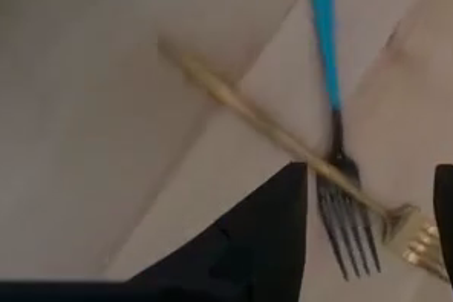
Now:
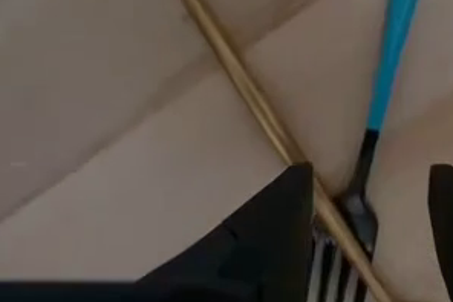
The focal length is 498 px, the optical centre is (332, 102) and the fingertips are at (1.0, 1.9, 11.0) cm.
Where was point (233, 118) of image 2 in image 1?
[242, 133]
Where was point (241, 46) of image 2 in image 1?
[234, 81]
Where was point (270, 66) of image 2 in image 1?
[255, 89]
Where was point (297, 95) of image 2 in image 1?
[279, 102]
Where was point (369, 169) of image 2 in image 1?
[342, 136]
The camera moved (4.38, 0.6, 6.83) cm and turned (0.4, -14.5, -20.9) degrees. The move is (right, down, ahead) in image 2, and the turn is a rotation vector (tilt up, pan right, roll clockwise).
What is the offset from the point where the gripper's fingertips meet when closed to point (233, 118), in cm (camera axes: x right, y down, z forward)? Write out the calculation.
In image 1: (242, 133)
Lens distortion: small
Without the rotation = (242, 133) rotated by (-0.4, 14.5, 20.9) degrees = (361, 125)
Shift in x = 361 - 233 = 128 px
Pixels from centre = 361 - 332 = 29 px
Depth = (focal length · move right - pixels from centre · move ahead) / shift = (498 · 4.38 - 29 · 6.83) / 128 = (2181.24 - 198.07) / 128 = 1983.17 / 128 = 15.5 cm
Right of the camera = (x - centre x) · depth / focal length = (233 - 332) · 15.5 / 498 = -3.1 cm
Down from the camera = (y - centre y) · depth / focal length = (118 - 102) · 15.5 / 498 = 0.5 cm
From the fingertips = (right, down, depth) - fingertips = (-3.1, 0.5, 15.5) - (1.0, 1.9, 11.0) = (-4.1, -1.4, 4.5) cm
Between the fingers? no
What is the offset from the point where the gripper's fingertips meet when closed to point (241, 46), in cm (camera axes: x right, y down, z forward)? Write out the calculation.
In image 1: (234, 81)
Lens distortion: small
Without the rotation = (234, 81) rotated by (-0.4, 14.5, 20.9) degrees = (372, 74)
Shift in x = 372 - 241 = 131 px
Pixels from centre = 372 - 332 = 40 px
Depth = (focal length · move right - pixels from centre · move ahead) / shift = (498 · 4.38 - 40 · 6.83) / 131 = (2181.24 - 273.2) / 131 = 1908.04 / 131 = 14.6 cm
Right of the camera = (x - centre x) · depth / focal length = (241 - 332) · 14.6 / 498 = -2.7 cm
Down from the camera = (y - centre y) · depth / focal length = (46 - 102) · 14.6 / 498 = -1.6 cm
From the fingertips = (right, down, depth) - fingertips = (-2.7, -1.6, 14.6) - (1.0, 1.9, 11.0) = (-3.7, -3.5, 3.6) cm
Between the fingers? no
